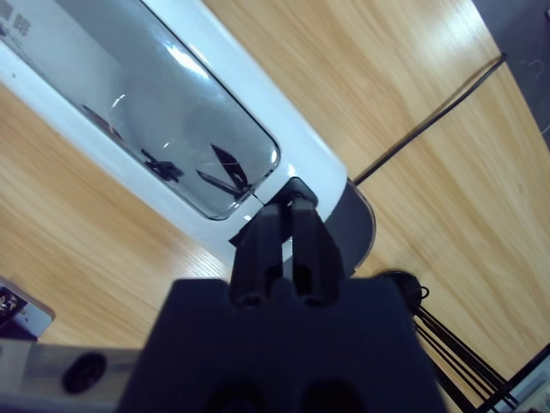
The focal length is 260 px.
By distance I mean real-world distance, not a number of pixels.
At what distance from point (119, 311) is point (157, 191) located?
31.9 centimetres

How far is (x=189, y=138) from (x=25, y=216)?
0.334 m

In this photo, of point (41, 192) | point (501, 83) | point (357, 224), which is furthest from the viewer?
point (501, 83)

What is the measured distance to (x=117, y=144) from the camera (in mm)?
117

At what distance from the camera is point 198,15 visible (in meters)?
0.113

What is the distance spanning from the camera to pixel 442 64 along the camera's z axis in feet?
1.111

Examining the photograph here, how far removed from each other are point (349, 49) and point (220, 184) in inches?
11.72

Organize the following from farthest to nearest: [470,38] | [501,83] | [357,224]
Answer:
1. [501,83]
2. [470,38]
3. [357,224]

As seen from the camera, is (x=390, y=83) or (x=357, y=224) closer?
(x=357, y=224)

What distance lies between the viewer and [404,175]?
1.222 feet

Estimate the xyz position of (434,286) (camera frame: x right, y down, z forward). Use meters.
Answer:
(0.261, 0.117, 0.436)

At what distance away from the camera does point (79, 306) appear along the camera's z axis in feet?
1.135

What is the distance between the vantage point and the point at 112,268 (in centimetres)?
34.0

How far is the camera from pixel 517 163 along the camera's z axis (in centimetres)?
39.7

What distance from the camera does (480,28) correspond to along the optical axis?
1.091 feet

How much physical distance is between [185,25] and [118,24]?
27mm

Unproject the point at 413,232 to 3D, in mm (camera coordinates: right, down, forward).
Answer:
(207, 22, 401)

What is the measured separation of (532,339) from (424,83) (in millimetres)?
571

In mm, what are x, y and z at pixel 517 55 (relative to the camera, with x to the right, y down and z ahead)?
(1080, -747, 1118)

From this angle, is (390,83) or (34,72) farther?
(390,83)

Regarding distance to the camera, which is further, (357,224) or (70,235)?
(70,235)

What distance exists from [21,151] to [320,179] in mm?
363

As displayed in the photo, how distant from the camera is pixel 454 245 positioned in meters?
0.419
